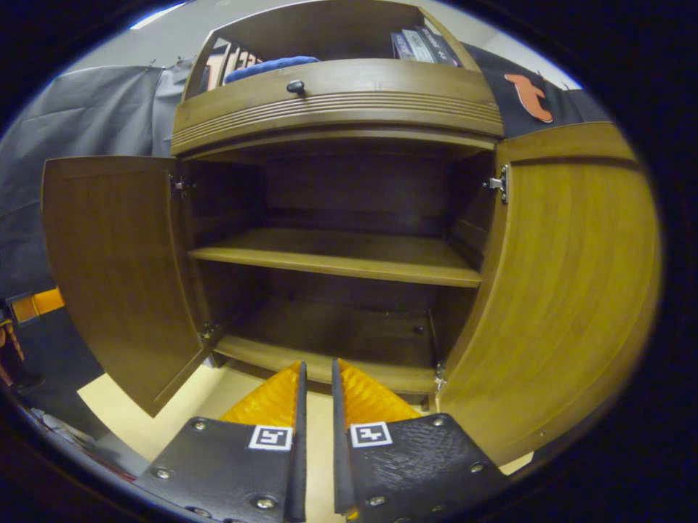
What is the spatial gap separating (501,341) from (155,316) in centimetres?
42.7

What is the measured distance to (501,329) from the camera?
193 mm

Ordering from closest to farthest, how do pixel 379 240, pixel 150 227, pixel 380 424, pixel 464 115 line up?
1. pixel 380 424
2. pixel 464 115
3. pixel 150 227
4. pixel 379 240

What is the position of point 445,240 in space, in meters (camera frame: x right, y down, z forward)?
(0.203, -0.051, 0.458)

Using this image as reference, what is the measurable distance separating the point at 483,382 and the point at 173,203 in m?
0.48

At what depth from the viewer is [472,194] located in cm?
30.8

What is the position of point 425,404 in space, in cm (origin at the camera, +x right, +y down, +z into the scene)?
(15.5, 29.4, 34.0)

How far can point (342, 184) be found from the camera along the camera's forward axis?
0.49 metres

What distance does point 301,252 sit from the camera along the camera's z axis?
1.059 ft

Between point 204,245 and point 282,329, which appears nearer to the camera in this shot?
point 204,245

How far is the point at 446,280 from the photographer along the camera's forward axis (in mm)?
261

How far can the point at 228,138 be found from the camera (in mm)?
225

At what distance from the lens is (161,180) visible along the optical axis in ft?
0.74

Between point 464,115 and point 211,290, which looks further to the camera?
point 211,290

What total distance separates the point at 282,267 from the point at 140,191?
22.9 cm

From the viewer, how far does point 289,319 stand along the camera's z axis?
0.53 metres

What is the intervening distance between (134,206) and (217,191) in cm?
17.7

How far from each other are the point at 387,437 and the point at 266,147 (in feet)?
1.14

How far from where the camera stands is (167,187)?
241 mm

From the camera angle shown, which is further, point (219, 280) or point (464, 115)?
point (219, 280)

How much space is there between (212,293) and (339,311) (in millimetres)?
329

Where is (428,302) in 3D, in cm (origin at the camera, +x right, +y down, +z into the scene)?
(21.4, 12.1, 58.5)

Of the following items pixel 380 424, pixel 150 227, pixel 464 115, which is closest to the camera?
pixel 380 424
